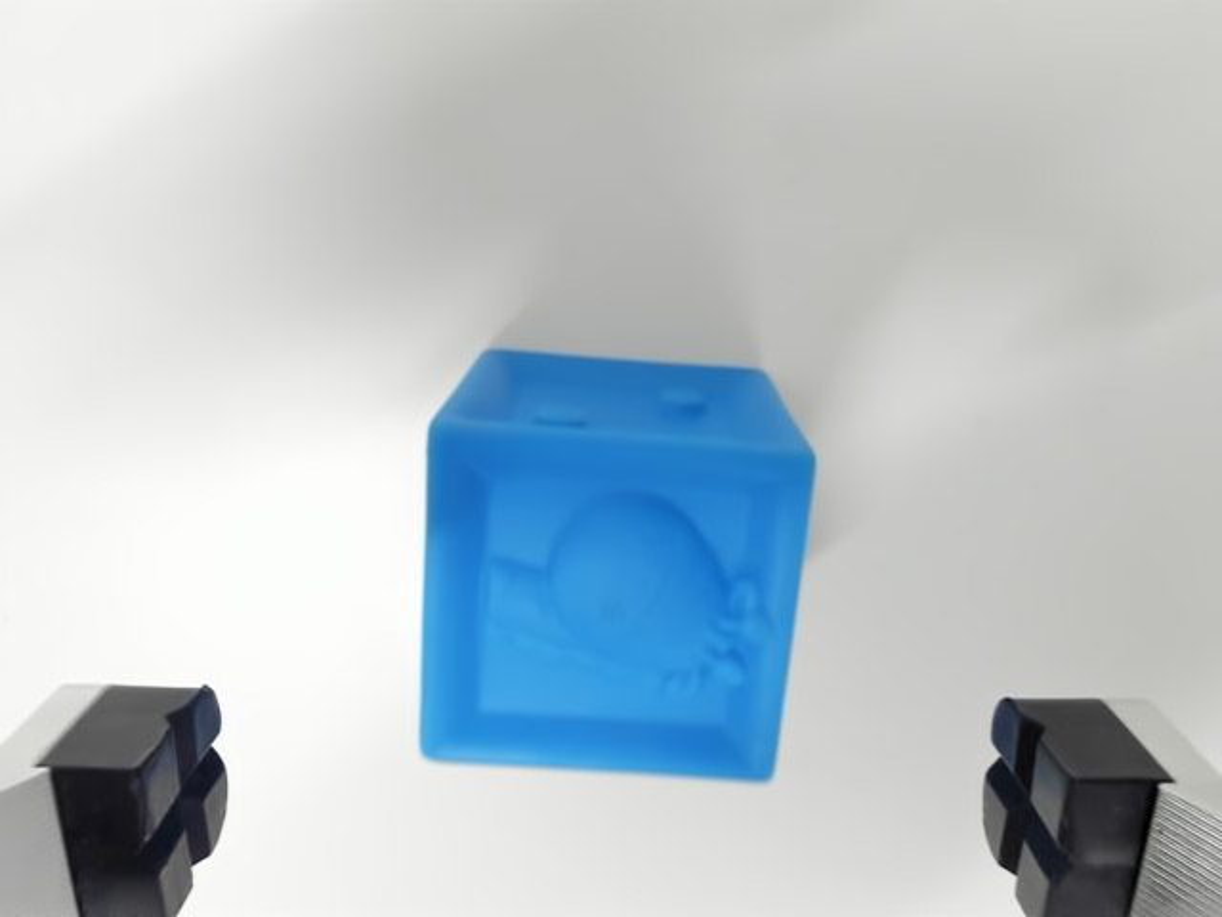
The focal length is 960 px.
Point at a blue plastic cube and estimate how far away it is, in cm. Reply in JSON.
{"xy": [621, 501], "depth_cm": 13.8}
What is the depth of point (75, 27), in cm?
16.5
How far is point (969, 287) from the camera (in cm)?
17.8
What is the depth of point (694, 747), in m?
0.148
